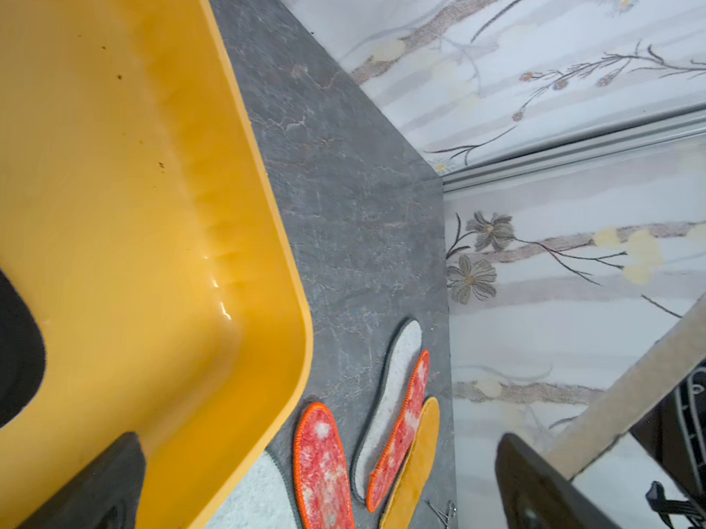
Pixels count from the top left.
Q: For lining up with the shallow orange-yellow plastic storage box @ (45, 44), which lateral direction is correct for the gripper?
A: left
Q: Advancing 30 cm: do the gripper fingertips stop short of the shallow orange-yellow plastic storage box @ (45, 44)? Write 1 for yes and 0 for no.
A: 0
